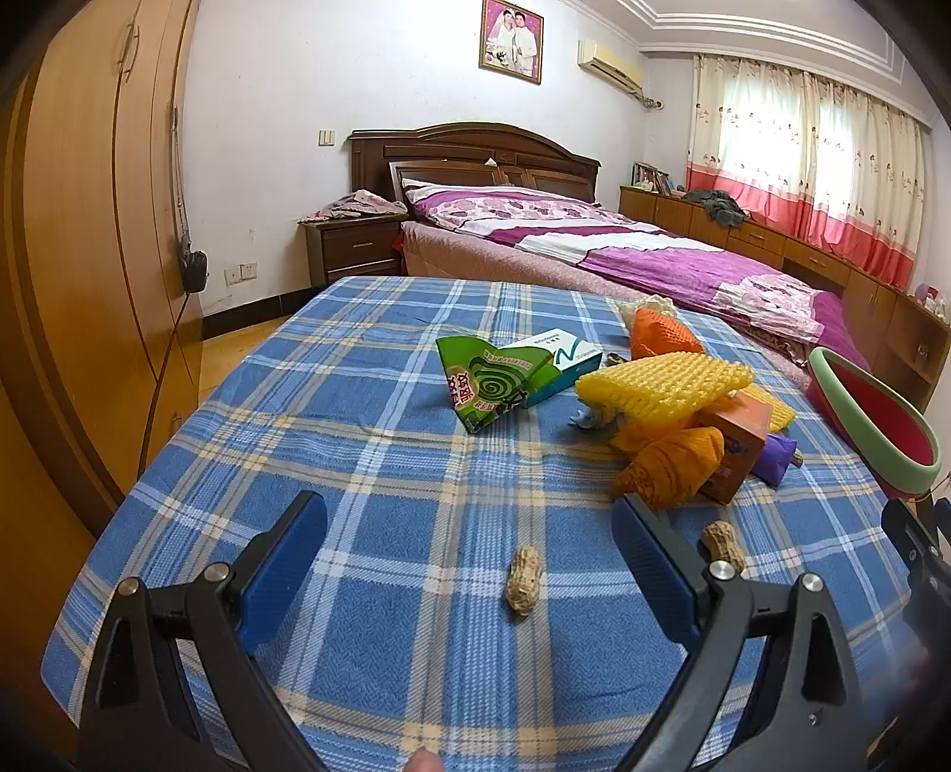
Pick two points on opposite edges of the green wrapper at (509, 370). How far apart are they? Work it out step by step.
Actual size ≈ 6.6 cm
Edge pixels: (449, 387), (550, 360)
Size in pixels = sqrt((550 - 449)^2 + (387 - 360)^2) = 105 px
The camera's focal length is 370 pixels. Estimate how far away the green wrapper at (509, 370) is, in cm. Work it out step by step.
Depth = focal length * actual size / size in pixels = 370 * 6.6 / 105 = 23.3 cm
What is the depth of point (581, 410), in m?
0.225
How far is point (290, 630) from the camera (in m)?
0.108
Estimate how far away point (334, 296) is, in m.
0.408
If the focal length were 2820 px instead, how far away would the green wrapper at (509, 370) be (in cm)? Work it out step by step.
Depth = focal length * actual size / size in pixels = 2820 * 6.6 / 105 = 177.3 cm
